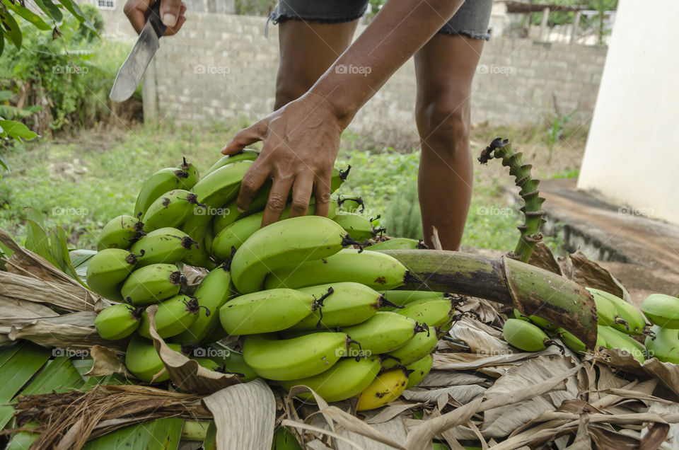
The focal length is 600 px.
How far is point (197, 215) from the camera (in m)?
0.808
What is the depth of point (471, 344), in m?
0.905
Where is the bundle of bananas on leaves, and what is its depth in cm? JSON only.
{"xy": [264, 289], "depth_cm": 76.2}
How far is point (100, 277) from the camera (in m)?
0.737
